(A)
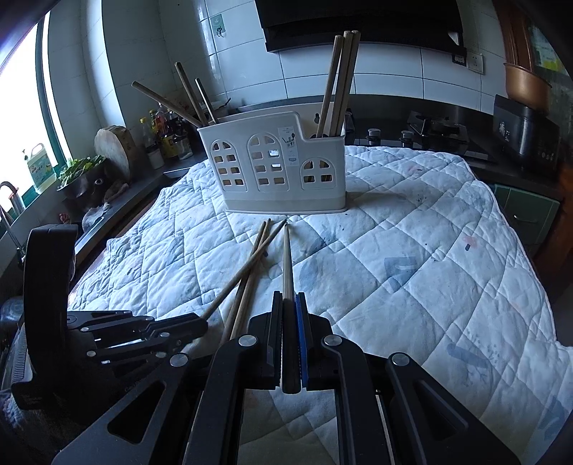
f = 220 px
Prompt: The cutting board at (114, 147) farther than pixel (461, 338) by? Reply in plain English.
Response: The cutting board at (114, 147) is more remote from the camera than pixel (461, 338) by 49.4 centimeters.

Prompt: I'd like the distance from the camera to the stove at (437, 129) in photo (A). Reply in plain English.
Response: The scene depth at the stove at (437, 129) in photo (A) is 55.0 centimeters.

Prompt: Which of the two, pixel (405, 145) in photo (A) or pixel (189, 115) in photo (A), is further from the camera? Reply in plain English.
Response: Ranking pixel (405, 145) in photo (A) and pixel (189, 115) in photo (A) by depth, the farther comes out as pixel (405, 145) in photo (A).

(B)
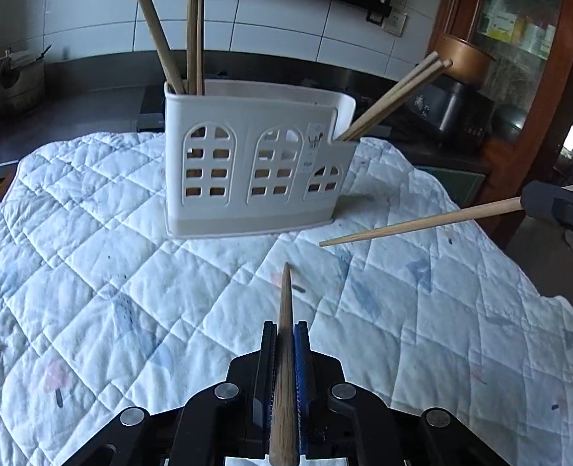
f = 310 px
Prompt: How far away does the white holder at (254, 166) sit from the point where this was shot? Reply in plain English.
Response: In this image, the depth of the white holder at (254, 166) is roughly 26.7 centimeters.

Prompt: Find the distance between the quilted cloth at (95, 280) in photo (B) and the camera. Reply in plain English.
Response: From the look of it, the quilted cloth at (95, 280) in photo (B) is 22.9 centimeters from the camera.

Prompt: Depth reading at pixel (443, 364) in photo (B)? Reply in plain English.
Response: Pixel (443, 364) in photo (B) sits 22.8 centimeters from the camera.

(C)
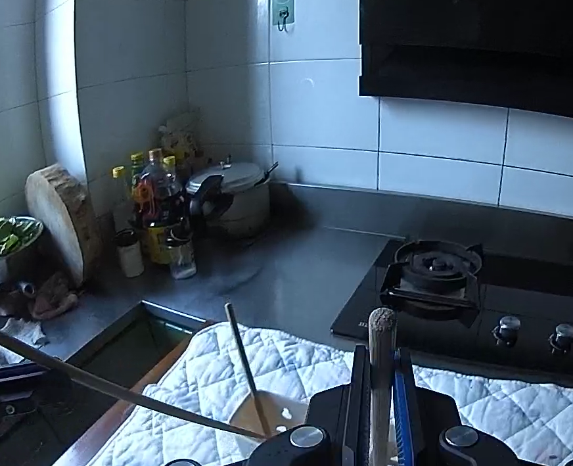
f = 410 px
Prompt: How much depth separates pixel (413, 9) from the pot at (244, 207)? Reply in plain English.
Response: How much farther the pot at (244, 207) is than pixel (413, 9) from the camera: 30.0 centimeters.

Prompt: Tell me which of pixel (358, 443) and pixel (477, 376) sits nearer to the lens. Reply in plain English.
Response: Of pixel (358, 443) and pixel (477, 376), nearest the camera position is pixel (358, 443).

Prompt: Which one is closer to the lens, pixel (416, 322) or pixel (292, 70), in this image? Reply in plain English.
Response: For pixel (416, 322) versus pixel (292, 70), closer to the camera is pixel (416, 322).

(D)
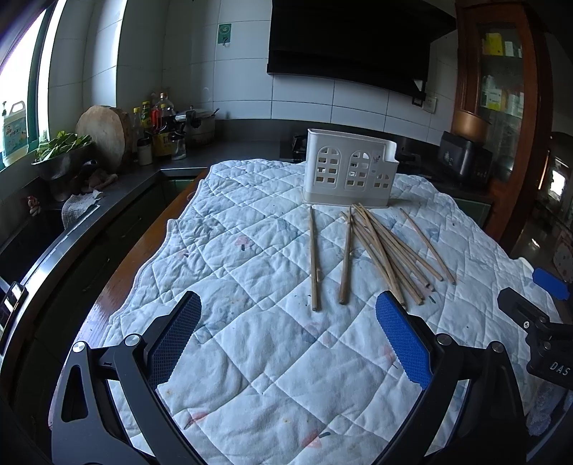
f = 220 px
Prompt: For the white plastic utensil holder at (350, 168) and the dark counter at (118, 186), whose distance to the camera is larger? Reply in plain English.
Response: Checking the white plastic utensil holder at (350, 168) against the dark counter at (118, 186), the farther from the camera turns out to be the dark counter.

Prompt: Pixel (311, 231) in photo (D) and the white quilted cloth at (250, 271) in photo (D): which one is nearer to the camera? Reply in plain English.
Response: Of pixel (311, 231) in photo (D) and the white quilted cloth at (250, 271) in photo (D), the lower depth value goes to the white quilted cloth at (250, 271) in photo (D).

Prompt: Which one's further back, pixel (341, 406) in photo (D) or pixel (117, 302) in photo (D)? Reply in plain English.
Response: Measured from the camera, the farther of pixel (341, 406) in photo (D) and pixel (117, 302) in photo (D) is pixel (117, 302) in photo (D).

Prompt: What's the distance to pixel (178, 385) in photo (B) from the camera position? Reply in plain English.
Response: Pixel (178, 385) in photo (B) is at a depth of 17.8 centimeters.

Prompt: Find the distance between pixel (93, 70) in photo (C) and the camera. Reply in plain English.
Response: Pixel (93, 70) in photo (C) is at a depth of 93.0 centimeters.

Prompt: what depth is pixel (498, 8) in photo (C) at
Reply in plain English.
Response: Relative to the camera, pixel (498, 8) in photo (C) sits at a depth of 67.6 centimeters.

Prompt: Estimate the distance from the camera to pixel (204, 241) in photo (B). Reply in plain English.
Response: The z-distance from the camera to pixel (204, 241) in photo (B) is 29.3 centimeters.

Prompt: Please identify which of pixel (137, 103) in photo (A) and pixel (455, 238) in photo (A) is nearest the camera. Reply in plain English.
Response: Between pixel (137, 103) in photo (A) and pixel (455, 238) in photo (A), the one that comes first in depth is pixel (455, 238) in photo (A).

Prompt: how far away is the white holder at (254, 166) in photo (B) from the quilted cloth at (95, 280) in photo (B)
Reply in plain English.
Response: The segment joining the quilted cloth at (95, 280) in photo (B) and the white holder at (254, 166) in photo (B) has a length of 17.4 centimeters.

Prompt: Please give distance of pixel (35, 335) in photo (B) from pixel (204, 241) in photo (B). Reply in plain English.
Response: A straight line from pixel (35, 335) in photo (B) to pixel (204, 241) in photo (B) would be 18.4 centimeters long.

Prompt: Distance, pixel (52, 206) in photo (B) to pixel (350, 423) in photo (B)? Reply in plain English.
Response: Measured in 3D, the distance from pixel (52, 206) in photo (B) to pixel (350, 423) in photo (B) is 38.1 centimeters.

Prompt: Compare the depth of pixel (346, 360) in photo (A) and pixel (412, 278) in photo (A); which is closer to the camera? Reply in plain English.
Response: When pixel (346, 360) in photo (A) and pixel (412, 278) in photo (A) are compared by distance to the camera, the closer is pixel (346, 360) in photo (A).

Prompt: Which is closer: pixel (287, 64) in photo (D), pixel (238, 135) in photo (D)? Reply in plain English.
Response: Between pixel (287, 64) in photo (D) and pixel (238, 135) in photo (D), the one that comes first in depth is pixel (287, 64) in photo (D).

